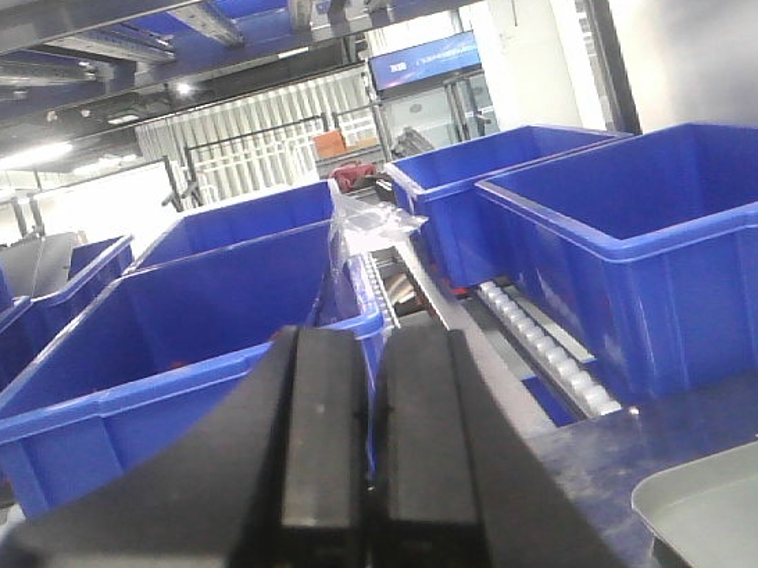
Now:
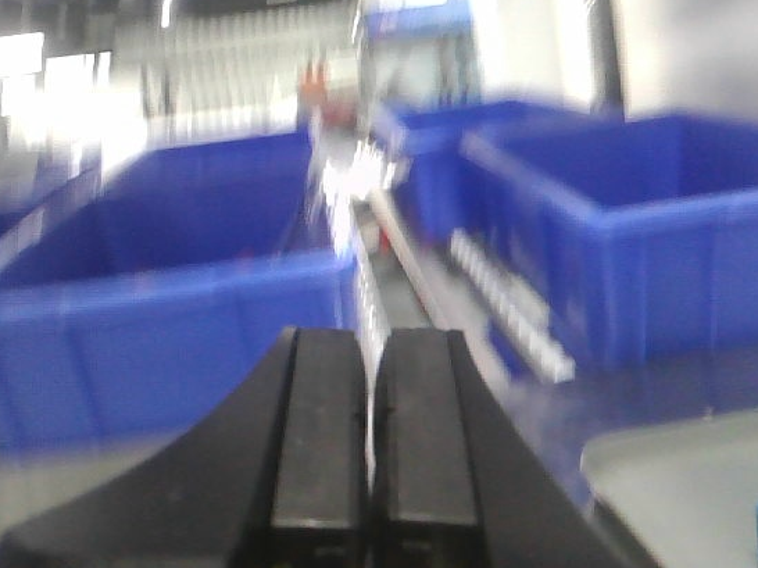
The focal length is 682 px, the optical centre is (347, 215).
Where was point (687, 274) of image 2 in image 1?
[719, 291]
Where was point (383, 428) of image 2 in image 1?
on the gripper
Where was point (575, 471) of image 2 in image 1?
[630, 512]
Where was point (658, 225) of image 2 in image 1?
[680, 246]
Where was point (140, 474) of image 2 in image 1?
on the gripper
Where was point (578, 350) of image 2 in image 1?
[621, 387]
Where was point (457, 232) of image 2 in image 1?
[485, 276]
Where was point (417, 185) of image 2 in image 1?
[439, 235]
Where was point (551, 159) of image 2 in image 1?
[568, 191]
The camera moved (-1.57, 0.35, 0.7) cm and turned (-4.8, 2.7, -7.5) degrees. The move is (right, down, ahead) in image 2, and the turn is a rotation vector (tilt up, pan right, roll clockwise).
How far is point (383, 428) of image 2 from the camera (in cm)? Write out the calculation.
Match in image 1: it moves with the camera, so can't triangulate
Estimated depth ≈ 9.1 cm
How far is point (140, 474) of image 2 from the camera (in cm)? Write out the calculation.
Match in image 1: it moves with the camera, so can't triangulate
Estimated depth ≈ 7.6 cm
